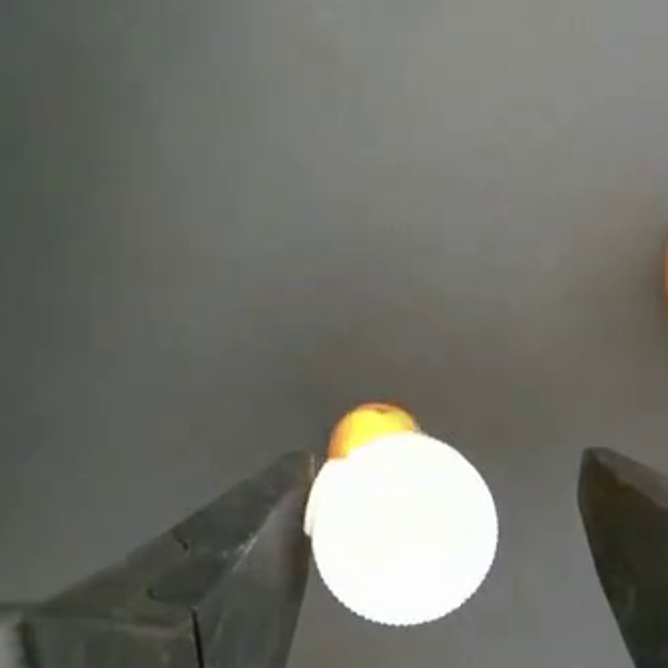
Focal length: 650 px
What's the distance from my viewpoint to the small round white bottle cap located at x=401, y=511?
9.2 cm.

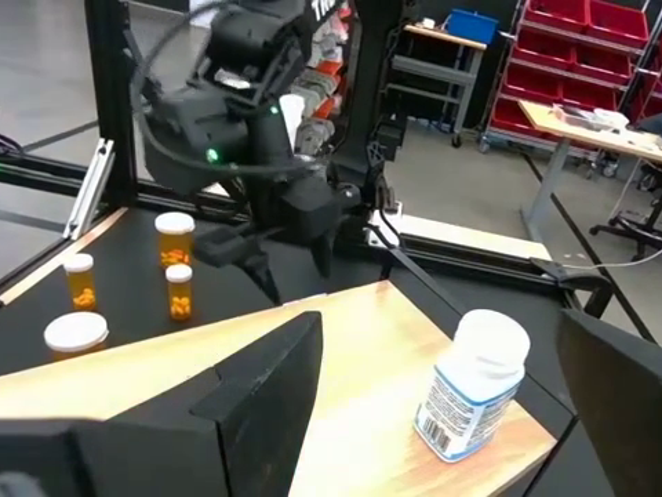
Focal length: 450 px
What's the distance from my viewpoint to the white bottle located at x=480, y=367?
23.4 cm.

